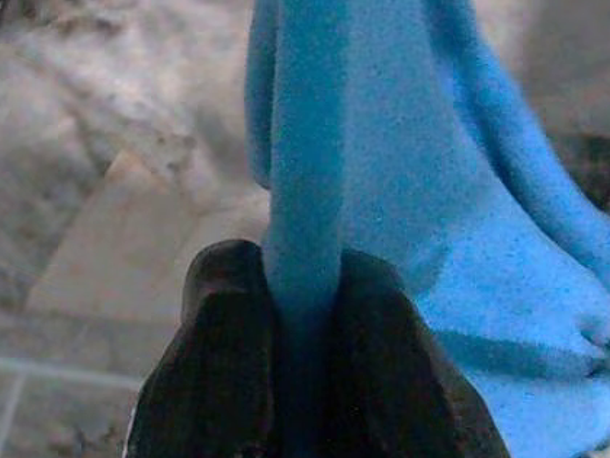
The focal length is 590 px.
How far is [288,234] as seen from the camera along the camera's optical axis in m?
0.076

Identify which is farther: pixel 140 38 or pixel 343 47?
pixel 140 38

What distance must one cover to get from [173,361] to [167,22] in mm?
973

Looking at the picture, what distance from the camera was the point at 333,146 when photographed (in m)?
0.078

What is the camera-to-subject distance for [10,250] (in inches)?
39.54

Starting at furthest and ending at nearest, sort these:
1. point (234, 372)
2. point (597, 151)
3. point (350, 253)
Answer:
point (597, 151) > point (350, 253) > point (234, 372)

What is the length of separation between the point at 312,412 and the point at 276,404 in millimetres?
13

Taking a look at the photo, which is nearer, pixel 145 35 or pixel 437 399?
pixel 437 399

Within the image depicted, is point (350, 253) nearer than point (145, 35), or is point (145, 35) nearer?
point (350, 253)

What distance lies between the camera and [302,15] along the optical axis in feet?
0.260

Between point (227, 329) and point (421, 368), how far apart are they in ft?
0.072

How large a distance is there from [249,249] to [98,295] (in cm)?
89.9

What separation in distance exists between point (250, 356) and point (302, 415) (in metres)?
0.016

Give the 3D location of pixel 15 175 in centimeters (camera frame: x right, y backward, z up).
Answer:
(-52.9, -103.1, 9.9)

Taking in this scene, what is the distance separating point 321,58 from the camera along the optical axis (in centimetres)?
7.9

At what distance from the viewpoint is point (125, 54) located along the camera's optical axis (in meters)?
0.972

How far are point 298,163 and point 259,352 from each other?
0.026 metres

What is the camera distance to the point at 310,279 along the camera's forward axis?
3.00 inches

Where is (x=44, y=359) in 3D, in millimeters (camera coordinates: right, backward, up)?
(-432, -935, -217)

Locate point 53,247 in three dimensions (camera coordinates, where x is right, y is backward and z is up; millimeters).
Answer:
(-430, -967, -32)

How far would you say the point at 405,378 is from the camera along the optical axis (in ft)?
0.213

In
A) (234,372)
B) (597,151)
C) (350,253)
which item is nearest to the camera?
(234,372)

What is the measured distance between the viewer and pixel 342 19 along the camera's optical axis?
0.080 meters
